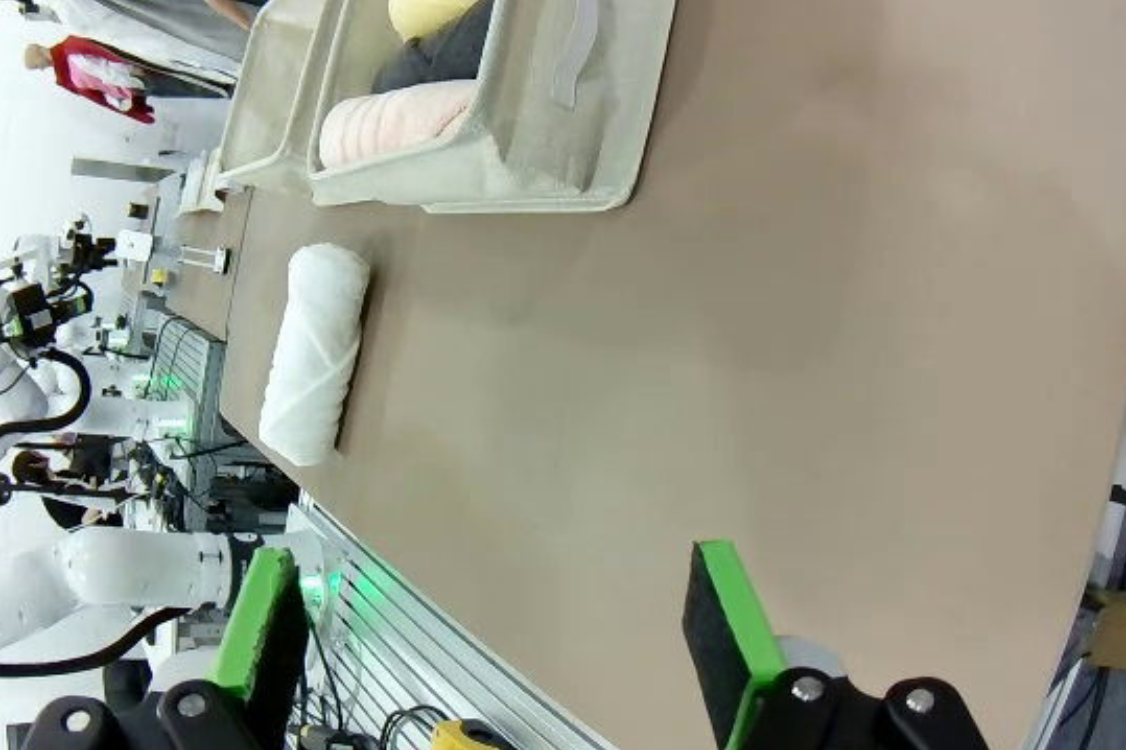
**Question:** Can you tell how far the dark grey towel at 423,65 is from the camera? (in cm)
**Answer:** 53.5 cm.

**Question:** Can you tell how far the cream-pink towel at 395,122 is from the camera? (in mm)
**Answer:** 497 mm.

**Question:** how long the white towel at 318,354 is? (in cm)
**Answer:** 22.2 cm.

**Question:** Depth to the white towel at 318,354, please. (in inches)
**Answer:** 27.9 in.

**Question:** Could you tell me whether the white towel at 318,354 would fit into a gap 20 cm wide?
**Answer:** Yes.

